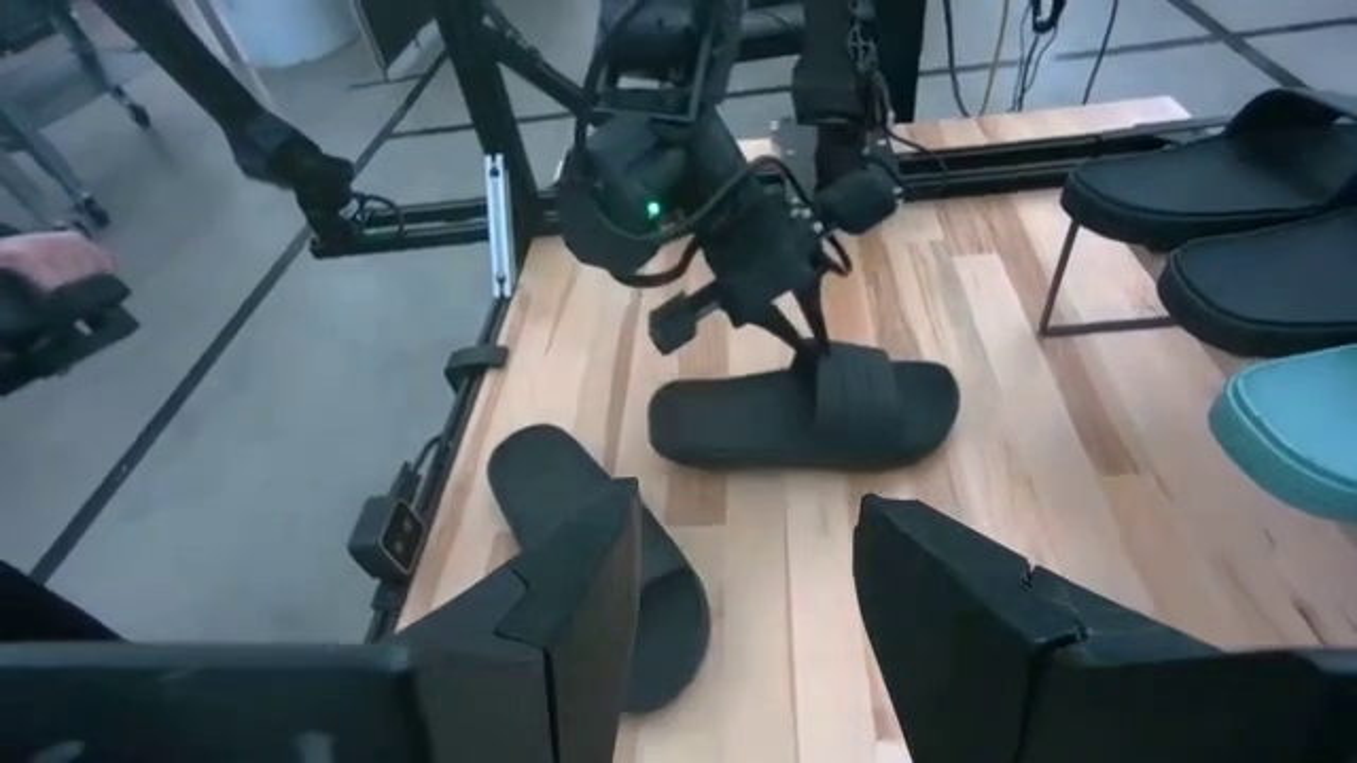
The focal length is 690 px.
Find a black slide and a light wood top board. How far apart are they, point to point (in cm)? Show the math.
Black slide: pixel (851, 412), depth ≈ 49.8 cm
Light wood top board: pixel (1082, 469), depth ≈ 49.1 cm
Offset across the image ≈ 17.0 cm
Depth offset = 49.8 - 49.1 = 0.7 cm
Total distance = sqrt(offset across the image^2 + depth offset^2) = sqrt(17.0^2 + 0.7^2) = 17.0 cm
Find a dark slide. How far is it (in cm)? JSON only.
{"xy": [1260, 176], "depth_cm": 41.5}
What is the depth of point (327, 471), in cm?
173.7
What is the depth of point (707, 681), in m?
0.425
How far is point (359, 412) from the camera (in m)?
1.882
